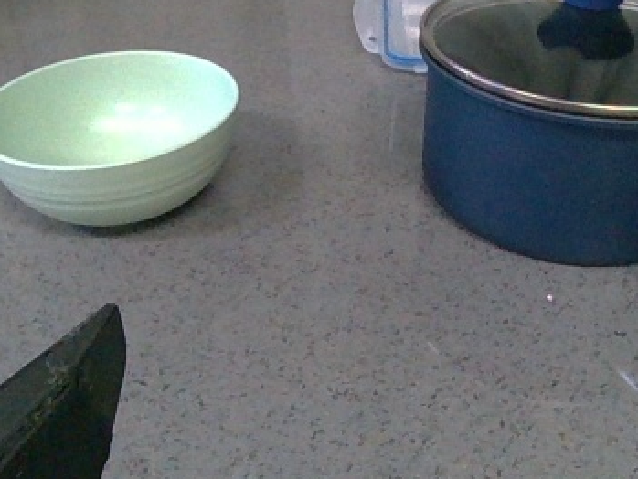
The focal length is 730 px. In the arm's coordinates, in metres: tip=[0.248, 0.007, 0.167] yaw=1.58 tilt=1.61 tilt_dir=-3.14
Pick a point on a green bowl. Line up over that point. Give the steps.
Green bowl: at (103, 139)
Going straight down, the gripper lands: below the image
Error right in the image ≈ -0.161 m
Error up in the image ≈ 0.316 m
Image right, in the arm's axes = (cos(yaw), sin(yaw)) = (cos(1.58), sin(1.58)) = (-0.009, 1.000)
Image up, in the arm's axes = (-sin(yaw), cos(yaw)) = (-1.000, -0.009)
Move = error right · image right + error up · image up = -0.161 · (-0.009, 1.000) + 0.316 · (-1.000, -0.009) = (-0.315, -0.164) m
New position = tip + move = (0.248, 0.007) + (-0.315, -0.164) = (-0.067, -0.157) m
Length of the move = √((-0.315)² + (-0.164)²) = 0.355 m
Already lined up (within 0.02 m)? 0.355 ≥ 0.02, so no
